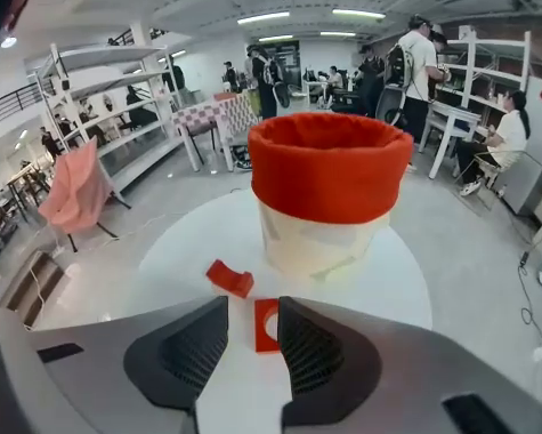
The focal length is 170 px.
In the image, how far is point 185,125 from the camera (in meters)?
1.539

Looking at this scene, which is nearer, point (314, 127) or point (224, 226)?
point (314, 127)

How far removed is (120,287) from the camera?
2.881 feet

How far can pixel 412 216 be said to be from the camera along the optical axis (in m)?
1.197

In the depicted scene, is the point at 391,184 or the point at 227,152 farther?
the point at 227,152

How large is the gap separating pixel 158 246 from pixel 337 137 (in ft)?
1.248

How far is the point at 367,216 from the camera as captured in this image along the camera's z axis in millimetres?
150

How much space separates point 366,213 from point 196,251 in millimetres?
272

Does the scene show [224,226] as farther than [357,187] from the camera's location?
Yes

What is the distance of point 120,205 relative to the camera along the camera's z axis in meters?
1.600

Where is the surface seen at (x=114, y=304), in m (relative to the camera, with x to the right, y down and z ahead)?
(-1.001, 0.587, 0.788)

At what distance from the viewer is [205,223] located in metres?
0.345

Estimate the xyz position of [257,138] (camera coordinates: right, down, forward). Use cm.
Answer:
(-1.2, -7.4, 15.3)

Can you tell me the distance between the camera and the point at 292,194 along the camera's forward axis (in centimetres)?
14.7

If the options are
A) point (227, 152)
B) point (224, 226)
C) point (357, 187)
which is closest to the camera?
point (357, 187)

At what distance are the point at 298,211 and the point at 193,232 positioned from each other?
253 mm

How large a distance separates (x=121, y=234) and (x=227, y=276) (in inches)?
64.99

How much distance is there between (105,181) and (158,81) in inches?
88.03

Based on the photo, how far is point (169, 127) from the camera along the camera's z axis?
281.5 cm

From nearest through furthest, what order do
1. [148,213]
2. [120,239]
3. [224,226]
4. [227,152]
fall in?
[224,226]
[120,239]
[148,213]
[227,152]

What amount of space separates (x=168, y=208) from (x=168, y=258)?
4.727 ft

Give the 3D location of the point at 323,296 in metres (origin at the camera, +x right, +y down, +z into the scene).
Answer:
(0.075, 0.111, 0.227)

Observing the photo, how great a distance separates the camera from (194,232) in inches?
12.86
